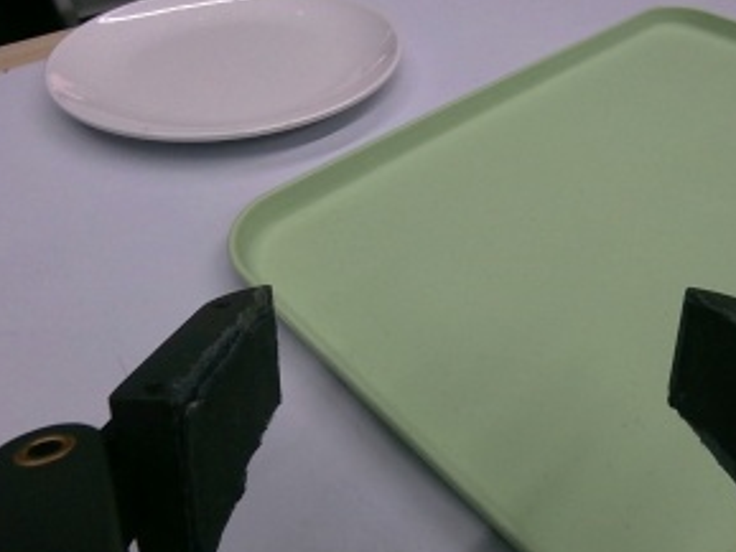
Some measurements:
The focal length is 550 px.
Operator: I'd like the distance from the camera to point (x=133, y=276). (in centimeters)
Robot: 24.0 centimeters.
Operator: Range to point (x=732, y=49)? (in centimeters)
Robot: 35.7 centimeters.
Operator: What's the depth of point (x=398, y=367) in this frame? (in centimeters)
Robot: About 19.5 centimeters from the camera.
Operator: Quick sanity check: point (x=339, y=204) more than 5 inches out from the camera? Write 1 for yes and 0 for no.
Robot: 1
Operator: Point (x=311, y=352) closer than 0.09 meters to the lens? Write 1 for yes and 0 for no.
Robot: 0
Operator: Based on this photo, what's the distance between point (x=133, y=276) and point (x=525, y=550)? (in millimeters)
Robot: About 185 millimeters.
